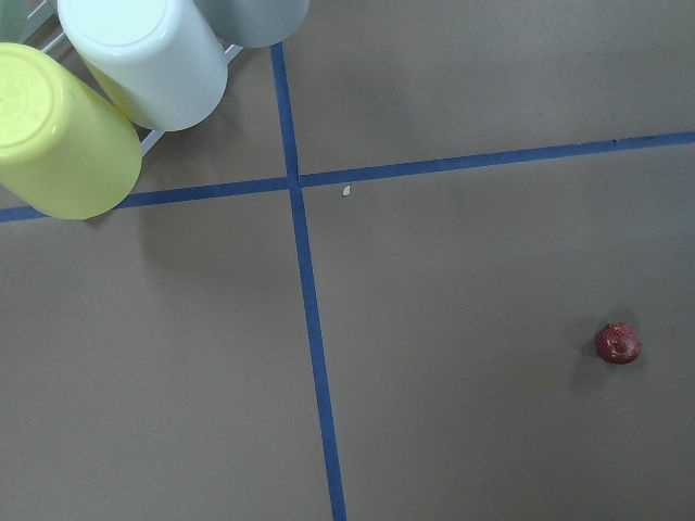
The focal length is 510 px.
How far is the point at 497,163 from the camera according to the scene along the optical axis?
406 millimetres

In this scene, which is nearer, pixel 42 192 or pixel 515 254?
pixel 42 192

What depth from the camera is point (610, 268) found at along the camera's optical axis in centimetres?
40.4

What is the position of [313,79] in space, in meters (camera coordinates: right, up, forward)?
(-0.028, 0.146, 0.400)

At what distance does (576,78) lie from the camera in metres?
0.419

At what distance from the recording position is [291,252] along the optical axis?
384 millimetres

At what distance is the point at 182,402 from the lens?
36.5 cm

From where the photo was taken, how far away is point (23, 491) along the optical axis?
34.9 centimetres

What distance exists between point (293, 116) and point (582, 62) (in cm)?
24.6

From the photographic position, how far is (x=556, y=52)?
42.1cm

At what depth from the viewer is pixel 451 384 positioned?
1.256 feet

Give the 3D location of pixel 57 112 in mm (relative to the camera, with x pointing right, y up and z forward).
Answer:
(-130, 67, 225)

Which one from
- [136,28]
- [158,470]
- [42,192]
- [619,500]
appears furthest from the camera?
[619,500]

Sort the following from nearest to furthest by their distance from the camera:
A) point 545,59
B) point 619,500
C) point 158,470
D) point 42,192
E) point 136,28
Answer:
1. point 136,28
2. point 42,192
3. point 158,470
4. point 619,500
5. point 545,59

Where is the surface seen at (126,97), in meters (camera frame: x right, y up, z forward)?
(-0.119, 0.089, 0.270)

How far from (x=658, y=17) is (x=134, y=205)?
46.3cm

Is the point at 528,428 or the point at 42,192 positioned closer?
the point at 42,192

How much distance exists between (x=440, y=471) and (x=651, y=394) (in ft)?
0.584

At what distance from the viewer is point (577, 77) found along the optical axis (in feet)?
1.377

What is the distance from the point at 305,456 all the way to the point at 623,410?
24.8 centimetres

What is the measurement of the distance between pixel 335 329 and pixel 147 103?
0.199 meters

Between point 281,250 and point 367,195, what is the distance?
7.9 centimetres
